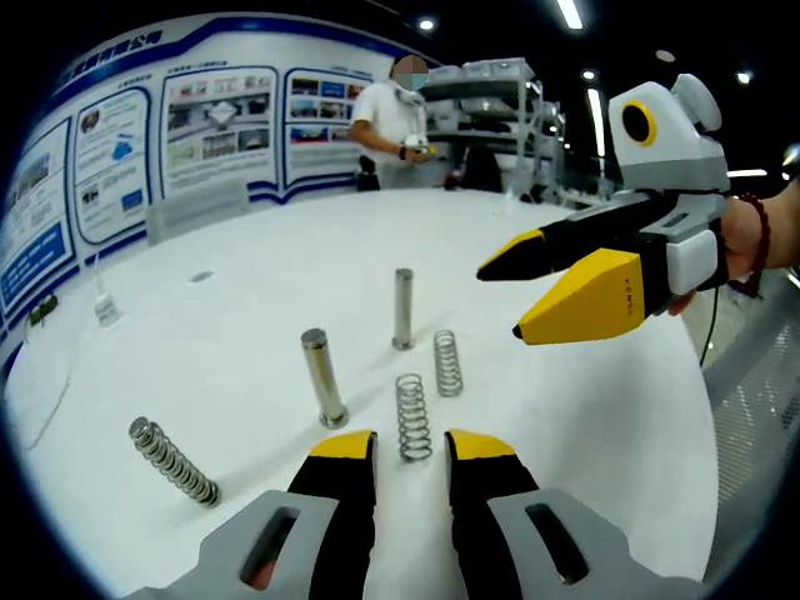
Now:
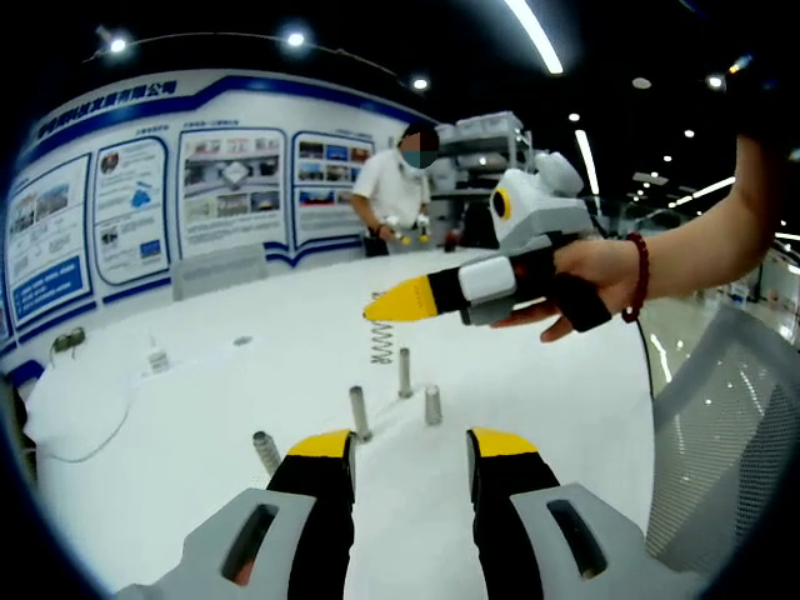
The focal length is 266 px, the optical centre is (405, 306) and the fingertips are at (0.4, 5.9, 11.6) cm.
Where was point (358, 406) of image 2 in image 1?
[320, 363]
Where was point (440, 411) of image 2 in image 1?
[458, 373]
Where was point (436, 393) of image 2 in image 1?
[451, 342]
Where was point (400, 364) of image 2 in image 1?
[397, 296]
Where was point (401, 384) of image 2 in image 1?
[398, 328]
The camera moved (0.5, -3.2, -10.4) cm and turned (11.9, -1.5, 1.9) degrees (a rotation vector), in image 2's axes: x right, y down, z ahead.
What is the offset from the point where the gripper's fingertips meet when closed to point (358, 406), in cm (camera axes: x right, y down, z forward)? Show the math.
In image 1: (320, 363)
Lens distortion: small
Without the rotation = (320, 363) rotated by (-11.9, 1.5, -1.9) degrees = (325, 427)
Parallax in x = 325 − 358 = -33 px
Pixels from centre = 325 − 405 = -80 px
Depth = (focal length × move right − pixels from centre × move ahead) / parallax = (266 × 0.5 − (-80) × (-10.4)) / (-33) = (133 − 832) / (-33) = -699 / (-33) = 21.2 cm
Right of the camera ≈ -4.0 cm
Down from the camera ≈ 8.5 cm
From the fingertips = (right, down, depth) − fingertips = (-4.0, 8.5, 21.2) − (0.4, 5.9, 11.6) = (-4.4, 2.6, 9.6) cm
Is that point where the fingertips would close? no
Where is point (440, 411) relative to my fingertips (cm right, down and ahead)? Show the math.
In image 1: (458, 373)
Lens distortion: small
Without the rotation = (458, 373) rotated by (-11.9, 1.5, -1.9) degrees = (473, 434)
Parallax in x = 473 − 440 = 33 px
Pixels from centre = 473 − 405 = 68 px
Depth = (focal length × move right − pixels from centre × move ahead) / parallax = (266 × 0.5 − 68 × (-10.4)) / 33 = (133 − (-707.2)) / 33 = 840.2 / 33 = 25.5 cm
Right of the camera ≈ 3.5 cm
Down from the camera ≈ 10.8 cm
From the fingertips = (right, down, depth) − fingertips = (3.5, 10.8, 25.5) − (0.4, 5.9, 11.6) = (3.1, 4.9, 13.9) cm
Is that point where the fingertips would close? no
